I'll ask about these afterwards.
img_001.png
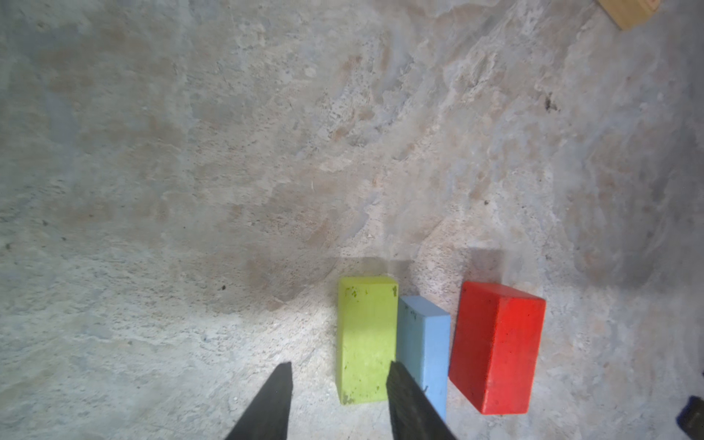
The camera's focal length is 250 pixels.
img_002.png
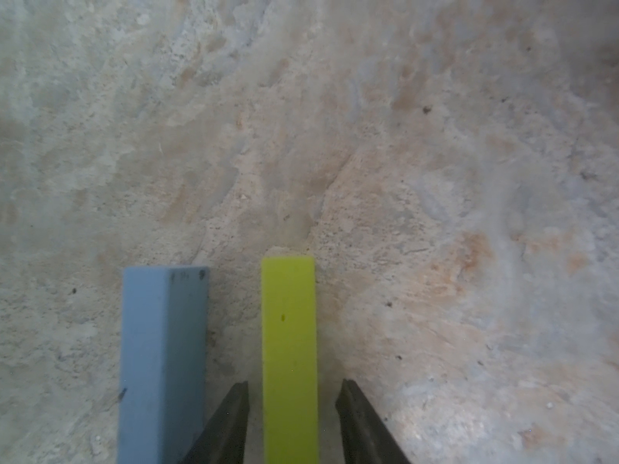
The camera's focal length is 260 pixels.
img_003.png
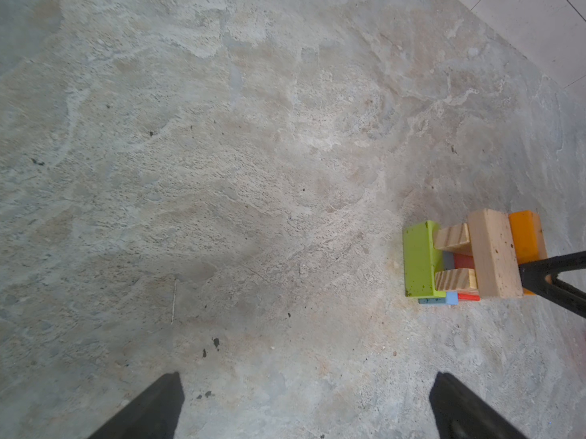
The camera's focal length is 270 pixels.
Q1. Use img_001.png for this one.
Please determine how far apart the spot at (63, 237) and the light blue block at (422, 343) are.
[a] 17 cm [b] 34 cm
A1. [a]

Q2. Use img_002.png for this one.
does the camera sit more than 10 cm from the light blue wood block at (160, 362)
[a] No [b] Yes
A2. [a]

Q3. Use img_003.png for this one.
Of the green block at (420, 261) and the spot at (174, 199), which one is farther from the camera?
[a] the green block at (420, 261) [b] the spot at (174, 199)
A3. [a]

